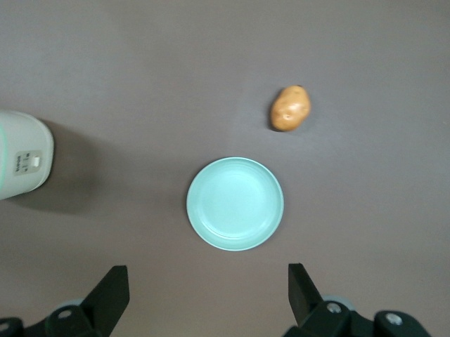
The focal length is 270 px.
The gripper is, relative to the pale green plate at pixel x=235, y=203 in this image, on the left.
best vertical move in the frame to get away from the potato: down
Measured along the camera's axes, the move that sends the potato at pixel x=290, y=107 to where the pale green plate at pixel x=235, y=203 is comes to 4.1 inches left, 7.4 inches down and 2.5 inches forward.
